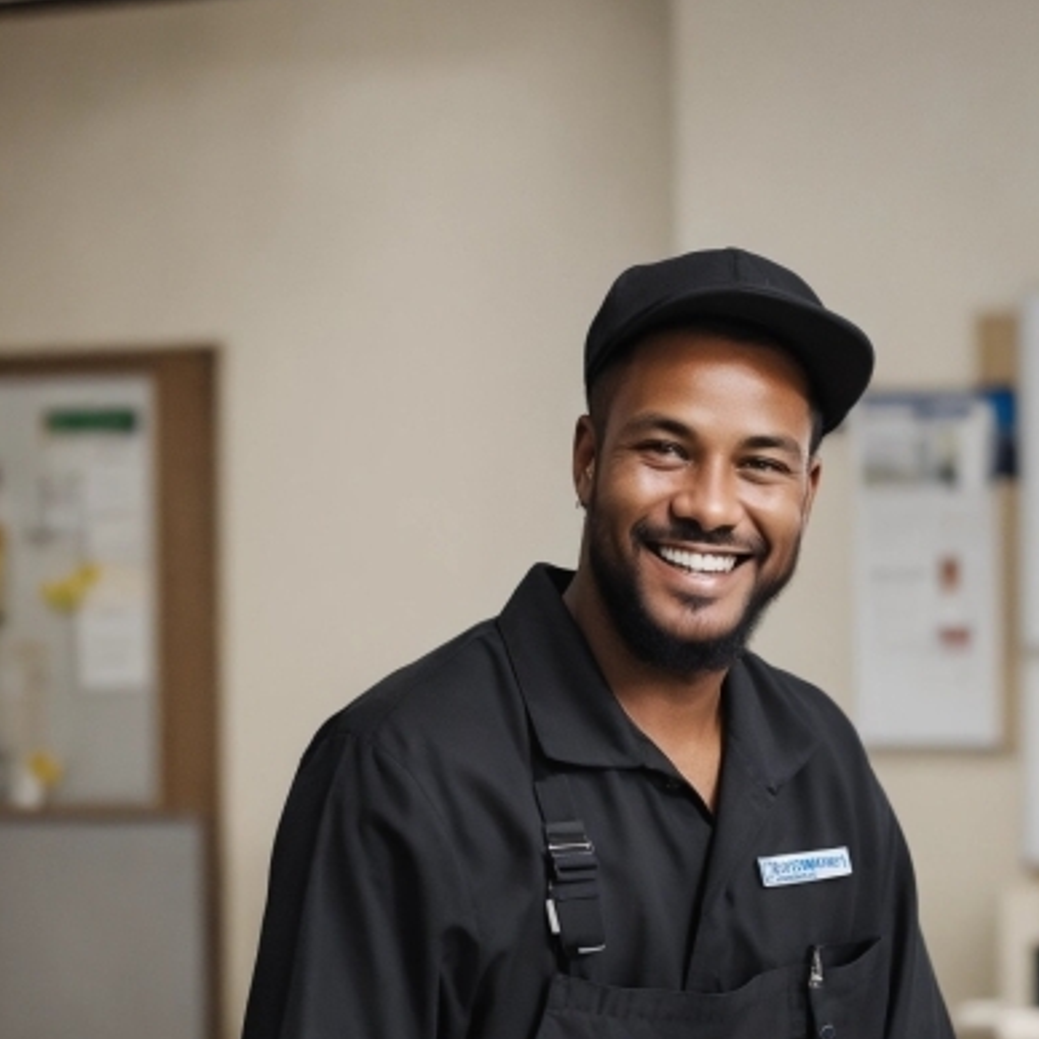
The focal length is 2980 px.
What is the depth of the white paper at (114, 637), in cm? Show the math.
Opposite edges: (112, 568), (116, 691)
Actual size: about 30.3 cm
Apparent size = sqrt((116 - 112)^2 + (691 - 568)^2) = 123 px
Depth = focal length * actual size / apparent size = 2980 * 30.3 / 123 = 734.1 cm
